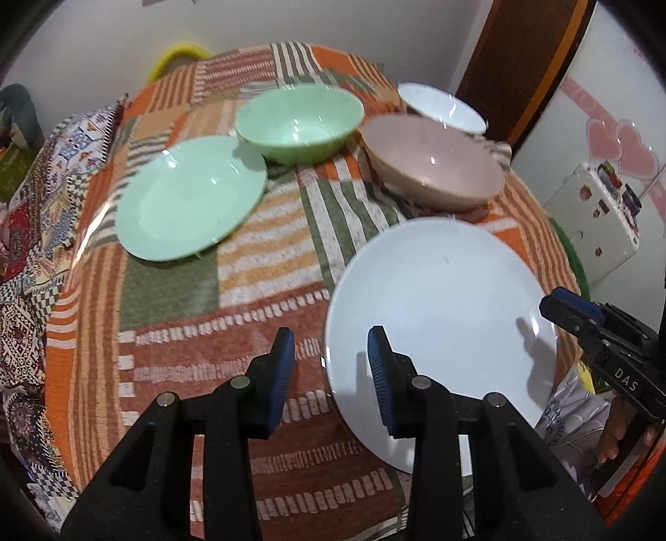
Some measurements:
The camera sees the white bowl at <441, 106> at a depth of 340 millimetres.
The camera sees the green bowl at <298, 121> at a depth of 288 millimetres.
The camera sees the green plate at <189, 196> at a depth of 243 millimetres.
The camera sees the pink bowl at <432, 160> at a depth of 265 millimetres.
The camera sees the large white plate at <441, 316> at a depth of 162 millimetres.
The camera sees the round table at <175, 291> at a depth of 185 millimetres.
